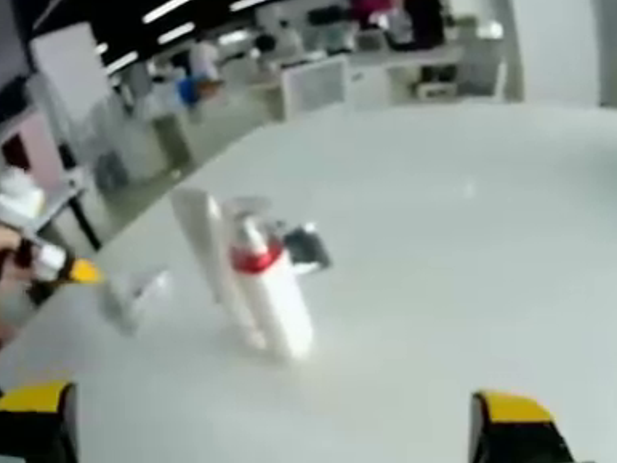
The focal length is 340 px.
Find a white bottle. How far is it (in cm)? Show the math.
Location: (266, 279)
Edge pixels: (243, 297), (295, 277)
Span in the image = √((295 − 243)² + (297 − 277)²) = 56 px
True span ≈ 4.8 cm
Distance from the camera = focal length × true span / span in the image = 340 × 4.8 / 56 = 29.1 cm
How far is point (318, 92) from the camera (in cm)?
182.1
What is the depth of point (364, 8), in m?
4.12
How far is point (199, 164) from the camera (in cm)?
308.1
